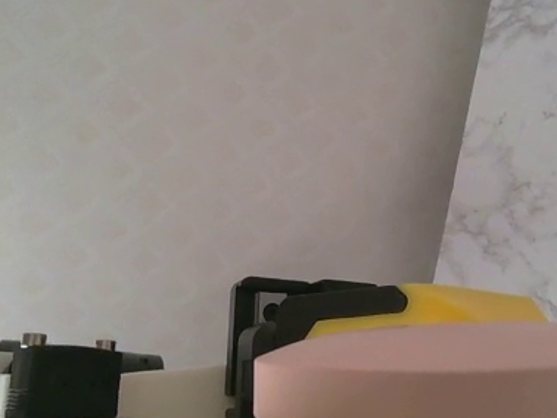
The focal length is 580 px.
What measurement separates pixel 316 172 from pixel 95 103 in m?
0.25

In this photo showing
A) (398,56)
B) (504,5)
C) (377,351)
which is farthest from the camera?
(398,56)

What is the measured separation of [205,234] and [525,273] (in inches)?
14.07

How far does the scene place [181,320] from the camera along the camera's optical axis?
27.48 inches

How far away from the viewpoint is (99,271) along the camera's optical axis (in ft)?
2.19

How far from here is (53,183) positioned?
2.094ft

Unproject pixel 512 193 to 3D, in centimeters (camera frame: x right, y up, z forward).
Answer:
(23.7, 1.6, 56.3)

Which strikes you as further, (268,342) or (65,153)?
(65,153)

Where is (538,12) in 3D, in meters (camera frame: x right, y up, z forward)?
(0.259, 0.197, 0.555)

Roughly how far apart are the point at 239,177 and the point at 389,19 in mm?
260

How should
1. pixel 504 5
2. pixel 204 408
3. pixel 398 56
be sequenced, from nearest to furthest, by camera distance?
1. pixel 204 408
2. pixel 504 5
3. pixel 398 56

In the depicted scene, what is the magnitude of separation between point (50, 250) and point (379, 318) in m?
0.59

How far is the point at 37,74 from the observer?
2.029 feet

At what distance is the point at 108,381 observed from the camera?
0.14 m

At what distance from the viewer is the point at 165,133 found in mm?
655

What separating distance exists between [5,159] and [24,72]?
0.09 meters

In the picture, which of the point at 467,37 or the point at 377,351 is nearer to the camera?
the point at 377,351

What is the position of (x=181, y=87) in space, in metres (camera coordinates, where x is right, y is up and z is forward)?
(-0.103, 0.131, 0.651)

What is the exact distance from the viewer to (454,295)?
0.11 m

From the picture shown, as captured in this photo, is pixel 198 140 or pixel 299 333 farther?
pixel 198 140

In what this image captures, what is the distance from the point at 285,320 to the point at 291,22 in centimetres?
57.6

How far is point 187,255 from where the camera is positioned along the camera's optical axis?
0.68m

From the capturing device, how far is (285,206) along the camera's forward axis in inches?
27.56
